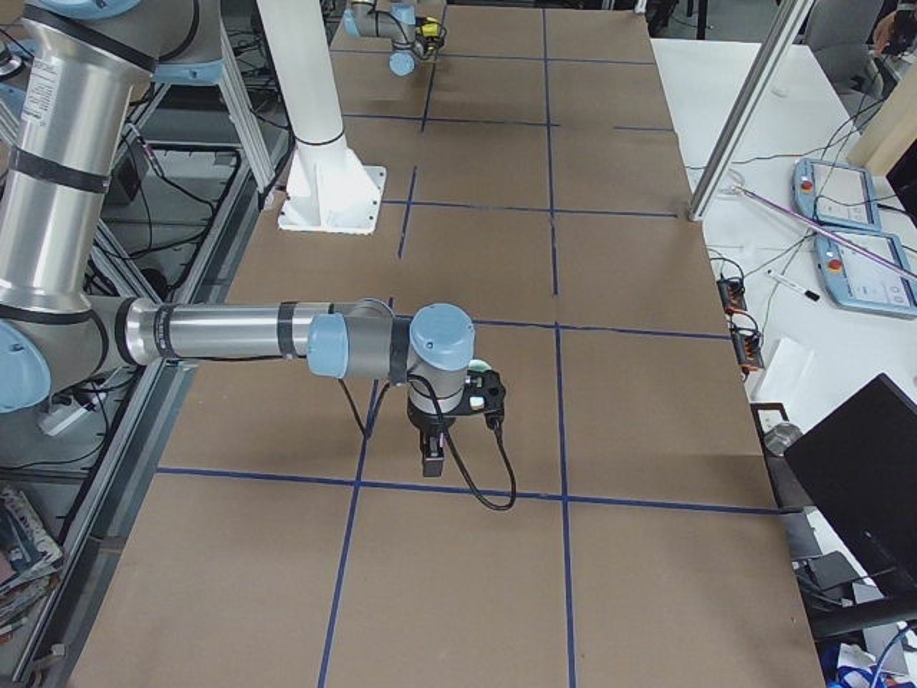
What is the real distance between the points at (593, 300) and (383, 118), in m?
0.94
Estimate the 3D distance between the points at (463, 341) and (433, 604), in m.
0.55
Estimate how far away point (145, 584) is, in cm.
92.3
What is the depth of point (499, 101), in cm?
178.4
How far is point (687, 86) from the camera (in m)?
2.03
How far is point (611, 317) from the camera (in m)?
1.26
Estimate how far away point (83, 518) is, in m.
1.69
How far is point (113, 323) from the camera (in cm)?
69.9
